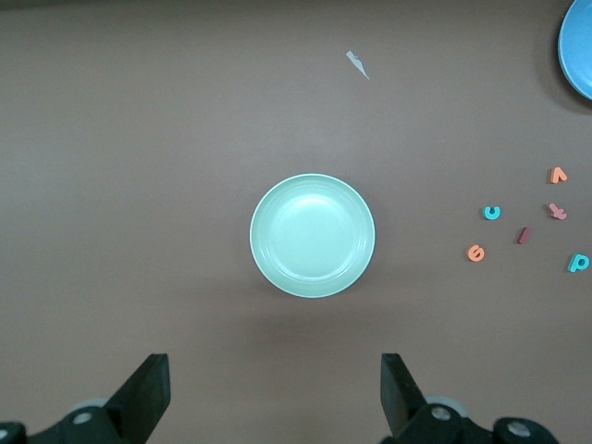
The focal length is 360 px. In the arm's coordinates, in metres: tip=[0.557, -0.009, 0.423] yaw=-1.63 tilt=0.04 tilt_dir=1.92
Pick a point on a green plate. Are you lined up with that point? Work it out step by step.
Green plate: pixel (311, 224)
Spot straight below the gripper: (303, 237)
Gap right in the image ≈ 0.013 m
Gap up in the image ≈ 0.021 m
Image right, in the arm's axes = (cos(yaw), sin(yaw)) = (cos(-1.63), sin(-1.63)) = (-0.059, -0.998)
Image up, in the arm's axes = (-sin(yaw), cos(yaw)) = (0.998, -0.059)
Move = gap right × image right + gap up × image up = 0.013 × (-0.059, -0.998) + 0.021 × (0.998, -0.059) = (0.020, -0.014) m
Target = tip + move = (0.557, -0.009) + (0.020, -0.014) = (0.577, -0.023) m
Distance to move = √(0.020² + (-0.014)²) = 0.024 m
Lined up (within 0.02 m)? 0.024 ≥ 0.02, so no
